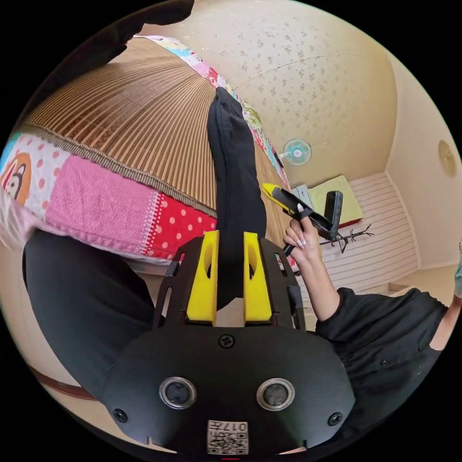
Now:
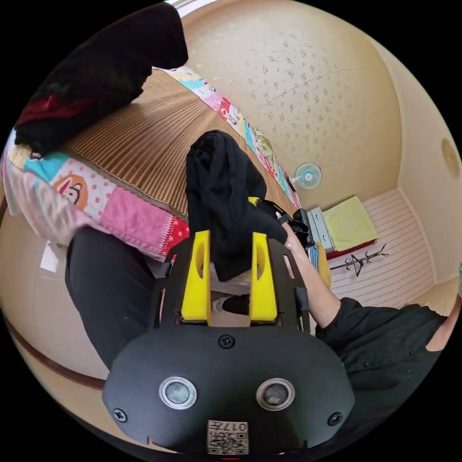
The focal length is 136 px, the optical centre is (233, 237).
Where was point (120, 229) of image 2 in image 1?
[77, 226]
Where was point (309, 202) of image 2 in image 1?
[296, 178]
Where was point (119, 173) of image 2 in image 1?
[77, 136]
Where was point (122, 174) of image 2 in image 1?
[82, 137]
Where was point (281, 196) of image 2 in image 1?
[272, 171]
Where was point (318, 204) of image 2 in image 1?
[305, 181]
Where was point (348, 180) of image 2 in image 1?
[336, 159]
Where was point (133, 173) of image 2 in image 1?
[98, 134]
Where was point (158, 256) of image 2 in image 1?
[141, 257]
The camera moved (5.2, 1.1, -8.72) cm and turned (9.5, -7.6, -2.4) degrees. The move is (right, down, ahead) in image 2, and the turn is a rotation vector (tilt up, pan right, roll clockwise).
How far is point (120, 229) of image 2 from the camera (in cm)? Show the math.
Same point in image 1: (77, 226)
Lens distortion: too large to triangulate
Depth ~ 18.6 cm
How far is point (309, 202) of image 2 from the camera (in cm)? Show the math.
Same point in image 1: (296, 178)
Lens distortion: too large to triangulate
Depth ~ 240.5 cm
